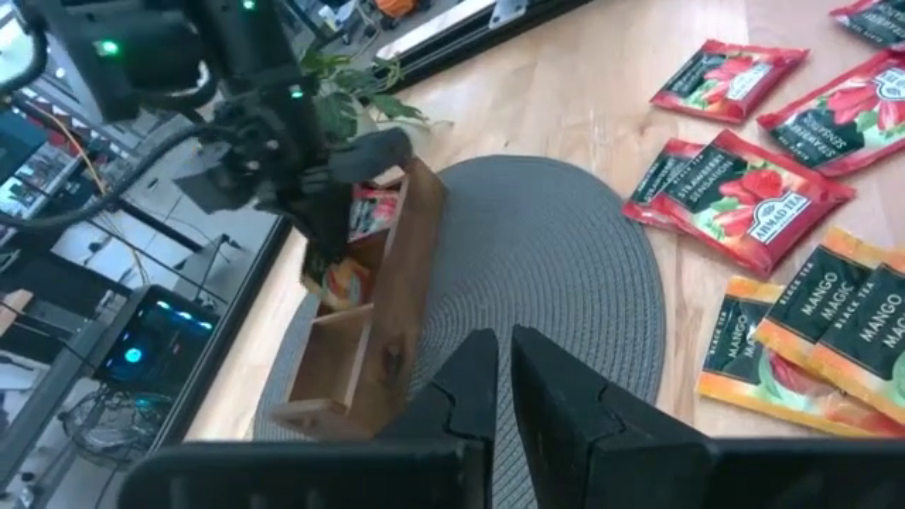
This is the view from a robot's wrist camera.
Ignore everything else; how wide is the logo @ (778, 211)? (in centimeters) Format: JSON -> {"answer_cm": 1.7}
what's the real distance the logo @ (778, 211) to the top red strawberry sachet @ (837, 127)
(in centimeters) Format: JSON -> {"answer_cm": 6.1}
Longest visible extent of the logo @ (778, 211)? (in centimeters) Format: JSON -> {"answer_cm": 3.1}
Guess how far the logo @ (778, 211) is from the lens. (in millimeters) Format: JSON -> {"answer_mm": 240}
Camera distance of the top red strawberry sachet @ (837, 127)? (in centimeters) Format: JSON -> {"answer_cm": 24.8}
